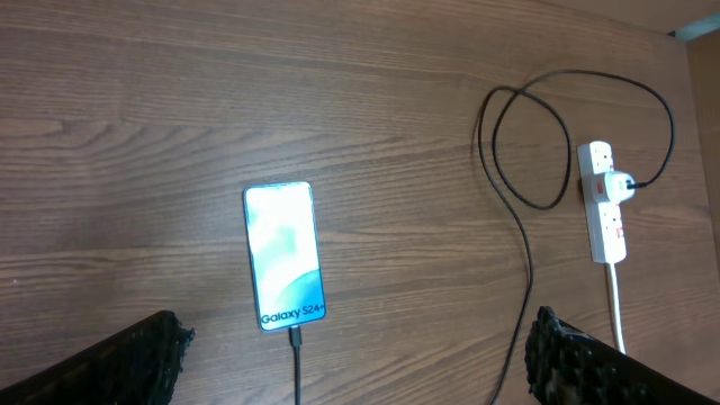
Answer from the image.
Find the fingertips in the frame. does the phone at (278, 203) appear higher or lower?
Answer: higher
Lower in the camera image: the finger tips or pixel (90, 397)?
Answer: pixel (90, 397)
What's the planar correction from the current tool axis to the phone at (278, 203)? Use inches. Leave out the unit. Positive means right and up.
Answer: (-3.6, -4.2)
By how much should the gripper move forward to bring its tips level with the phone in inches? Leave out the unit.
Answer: 11.6
